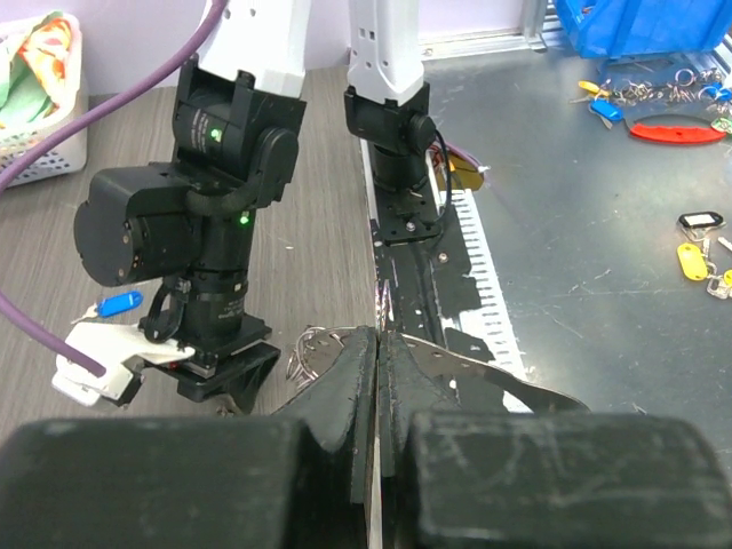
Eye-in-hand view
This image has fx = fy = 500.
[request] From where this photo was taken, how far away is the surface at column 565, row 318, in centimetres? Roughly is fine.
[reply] 50
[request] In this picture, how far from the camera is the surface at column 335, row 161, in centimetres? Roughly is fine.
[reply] 66
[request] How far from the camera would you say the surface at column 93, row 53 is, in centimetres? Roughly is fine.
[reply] 76
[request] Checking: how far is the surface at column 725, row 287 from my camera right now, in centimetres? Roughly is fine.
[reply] 50
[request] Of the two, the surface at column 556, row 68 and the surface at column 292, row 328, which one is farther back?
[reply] surface at column 556, row 68
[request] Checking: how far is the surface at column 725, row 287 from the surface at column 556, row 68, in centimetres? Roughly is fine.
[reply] 41
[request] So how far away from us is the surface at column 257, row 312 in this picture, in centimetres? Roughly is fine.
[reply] 53
